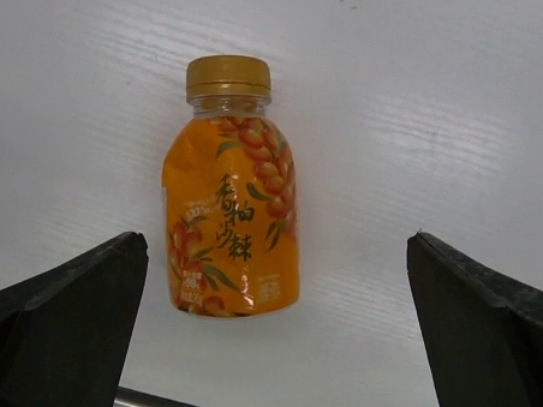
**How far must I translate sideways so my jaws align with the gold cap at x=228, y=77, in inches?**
left: 0.9in

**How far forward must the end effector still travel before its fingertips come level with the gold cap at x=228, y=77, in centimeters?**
9.0cm

